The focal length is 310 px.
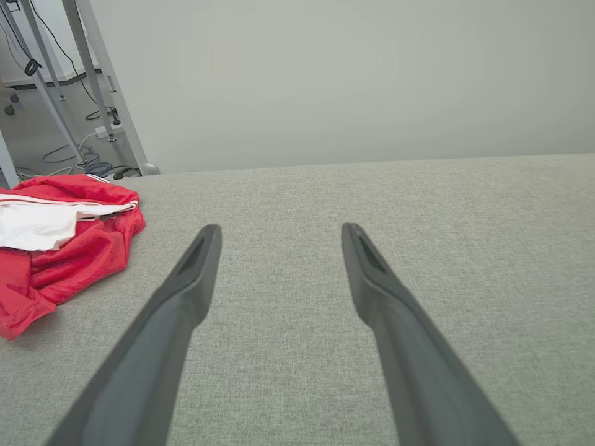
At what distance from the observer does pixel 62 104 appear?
2.010 m

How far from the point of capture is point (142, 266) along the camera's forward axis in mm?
297

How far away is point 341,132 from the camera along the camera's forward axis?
2.165 feet

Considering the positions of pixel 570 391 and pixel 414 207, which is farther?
pixel 414 207

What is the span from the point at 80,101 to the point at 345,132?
2298mm

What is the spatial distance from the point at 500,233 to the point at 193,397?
31.8 centimetres

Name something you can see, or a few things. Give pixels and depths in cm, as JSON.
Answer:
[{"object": "garment", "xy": [48, 241], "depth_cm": 27.0}]

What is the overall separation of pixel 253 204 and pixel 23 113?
2533 millimetres

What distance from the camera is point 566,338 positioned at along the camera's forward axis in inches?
9.21

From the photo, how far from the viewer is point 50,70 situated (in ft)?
7.173

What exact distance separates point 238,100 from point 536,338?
1.955ft

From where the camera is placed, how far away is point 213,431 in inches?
7.64

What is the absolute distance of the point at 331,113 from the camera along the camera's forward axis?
0.632 meters

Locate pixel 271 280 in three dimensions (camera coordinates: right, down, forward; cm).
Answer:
(-2.4, 5.3, 28.0)

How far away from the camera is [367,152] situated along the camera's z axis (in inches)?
27.10

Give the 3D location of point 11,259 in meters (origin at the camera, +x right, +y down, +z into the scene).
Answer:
(-0.274, 0.036, 0.260)

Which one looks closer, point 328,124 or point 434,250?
point 434,250

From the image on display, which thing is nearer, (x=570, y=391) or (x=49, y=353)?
(x=570, y=391)
